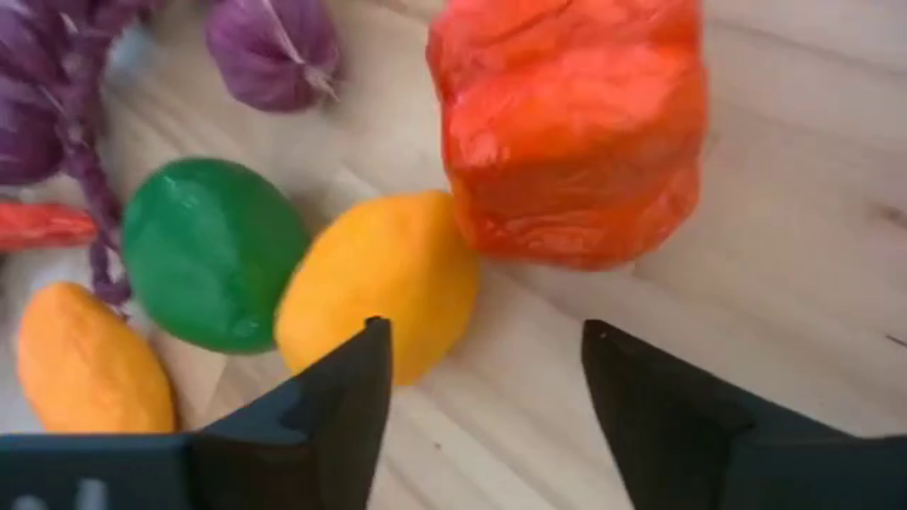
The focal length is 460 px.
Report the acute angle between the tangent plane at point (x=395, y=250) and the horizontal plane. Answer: about 22 deg
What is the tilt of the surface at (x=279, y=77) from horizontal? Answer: about 64 deg
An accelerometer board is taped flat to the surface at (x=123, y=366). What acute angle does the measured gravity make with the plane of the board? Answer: about 13 deg
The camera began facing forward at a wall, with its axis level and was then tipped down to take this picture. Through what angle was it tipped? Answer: about 60 deg
